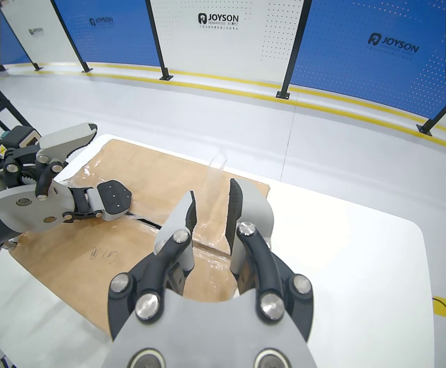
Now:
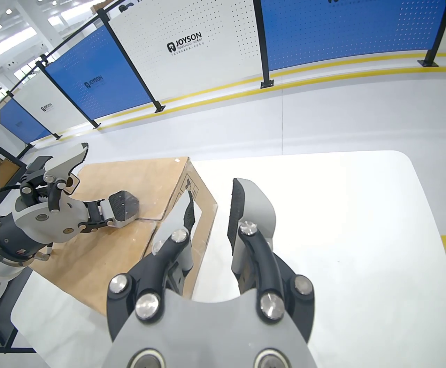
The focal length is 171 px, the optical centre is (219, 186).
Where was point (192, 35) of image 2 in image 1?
[229, 16]
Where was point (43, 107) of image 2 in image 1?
[31, 29]
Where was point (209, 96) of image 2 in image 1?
[223, 85]
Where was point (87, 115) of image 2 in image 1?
[80, 54]
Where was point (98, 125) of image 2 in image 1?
[89, 70]
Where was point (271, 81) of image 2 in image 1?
[288, 94]
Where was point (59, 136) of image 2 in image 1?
[39, 68]
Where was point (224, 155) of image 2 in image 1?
[225, 152]
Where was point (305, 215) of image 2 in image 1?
[339, 265]
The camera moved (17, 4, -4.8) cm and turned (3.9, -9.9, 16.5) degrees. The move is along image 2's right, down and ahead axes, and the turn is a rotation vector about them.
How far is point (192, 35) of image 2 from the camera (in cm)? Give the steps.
Same point in image 1: (229, 16)
Lens distortion: too large to triangulate
Estimated depth ~ 158.0 cm
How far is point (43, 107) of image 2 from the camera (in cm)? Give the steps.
Same point in image 1: (31, 29)
Lens distortion: too large to triangulate
Estimated depth ~ 261.8 cm
